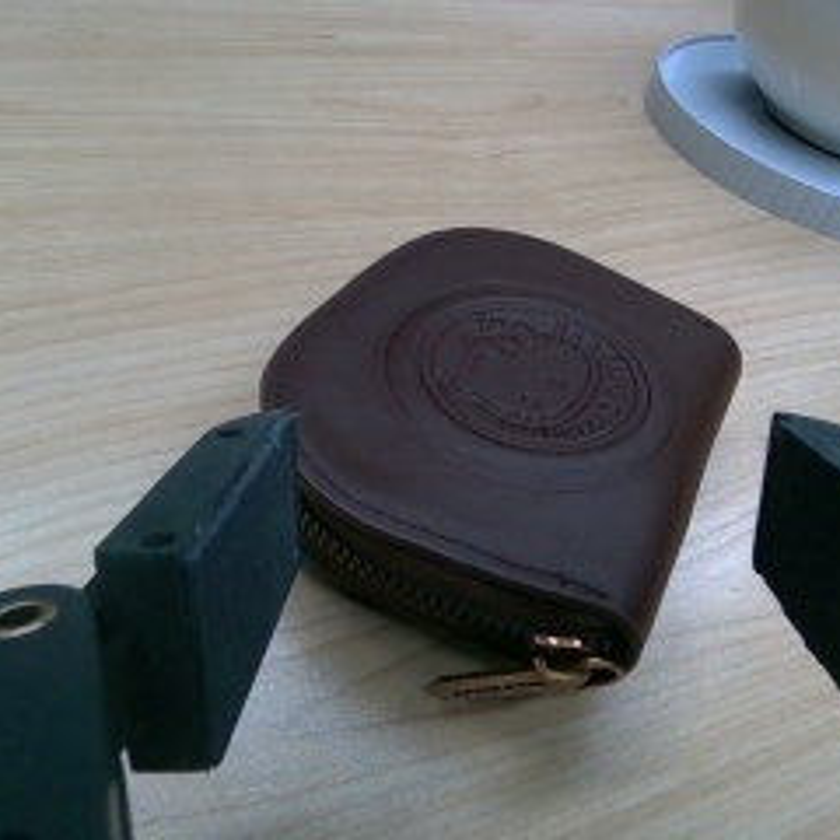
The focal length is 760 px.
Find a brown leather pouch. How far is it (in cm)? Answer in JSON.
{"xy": [502, 383], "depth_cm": 15.5}
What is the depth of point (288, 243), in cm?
22.3
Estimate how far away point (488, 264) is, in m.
0.18
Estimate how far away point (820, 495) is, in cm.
8.8
